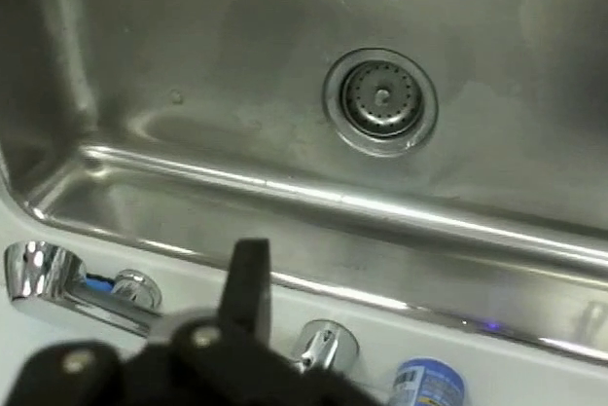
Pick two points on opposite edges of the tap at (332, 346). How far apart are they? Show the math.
True size ≈ 6.0 cm
Endpoints: (295, 345), (358, 348)
Size in the image = √((358 - 295)² + (348 - 345)²) = 63 px
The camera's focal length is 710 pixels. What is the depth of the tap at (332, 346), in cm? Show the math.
Distance = focal length · true size / size in the image = 710 · 6.0 / 63 = 67.6 cm
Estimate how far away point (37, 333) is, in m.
0.786
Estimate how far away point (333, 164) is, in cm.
77.1
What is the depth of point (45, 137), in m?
0.804
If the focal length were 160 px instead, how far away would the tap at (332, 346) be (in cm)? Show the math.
Distance = focal length · true size / size in the image = 160 · 6.0 / 63 = 15.2 cm
